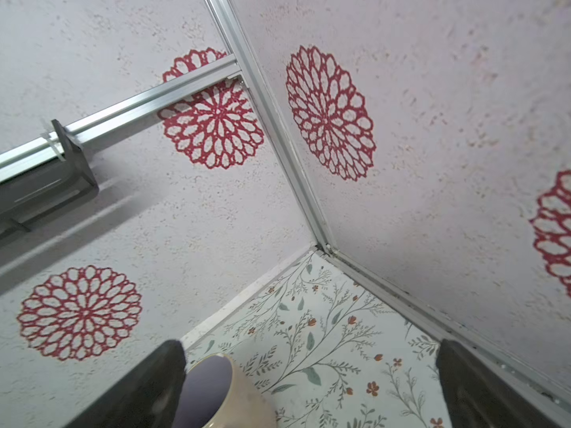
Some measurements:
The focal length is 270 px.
Comparing how far the spot at pixel column 57, row 163 and the spot at pixel column 477, row 145 are from the camera, the farther is the spot at pixel column 57, row 163.
Comparing how far the spot at pixel column 442, row 143 and the spot at pixel column 263, row 340 are from the camera, the farther is the spot at pixel column 263, row 340.
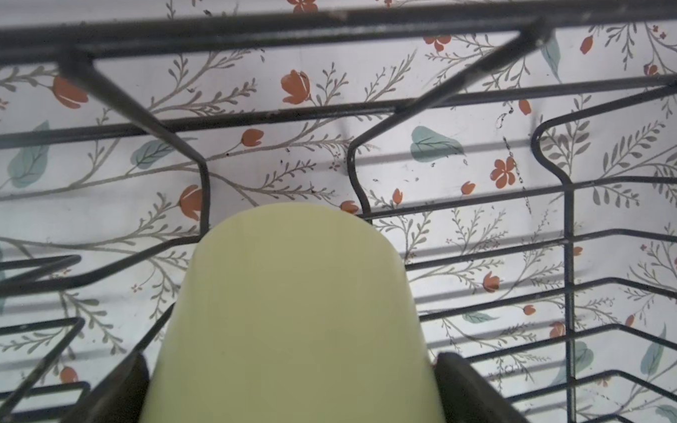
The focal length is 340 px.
Comparing how far the spot at pixel column 482, row 111 and the spot at pixel column 445, row 380 are from the camera, the farther is the spot at pixel column 482, row 111.
Comparing how far the spot at pixel column 477, row 99 and the spot at pixel column 182, row 387 are from the camera, the farther is the spot at pixel column 477, row 99.
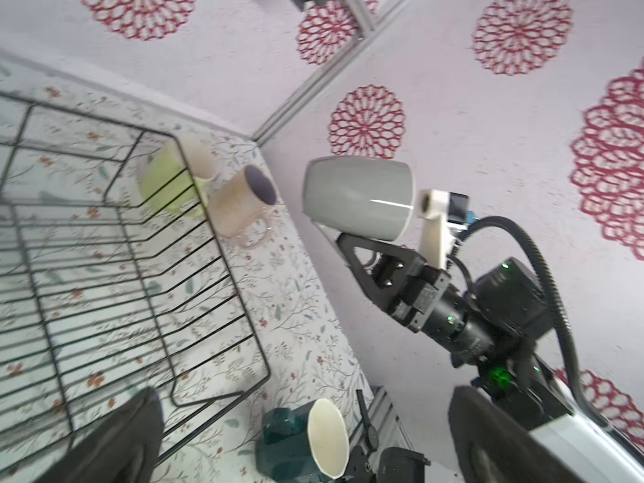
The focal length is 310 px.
Comparing how far the spot at pixel column 433, row 173 and the spot at pixel column 523, row 349 are from the camera, the farther is the spot at pixel column 433, row 173.
Comparing how far the spot at pixel column 138, row 419 and the spot at pixel column 624, row 229 are from the camera, the farther is the spot at pixel column 624, row 229.
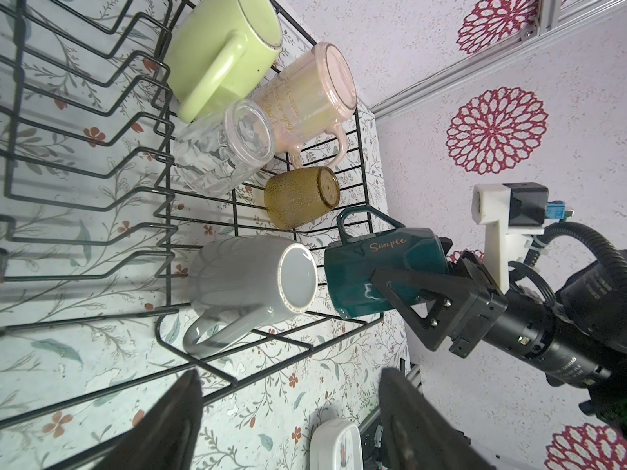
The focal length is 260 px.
Comparing how far the spot at pixel column 115, row 340 and the spot at pixel column 253, row 233 are from the camera, the farther is the spot at pixel column 253, row 233.
Comparing how far the spot at pixel column 495, row 453 and the spot at pixel column 226, row 32 are from the camera, the farther is the spot at pixel column 495, row 453.
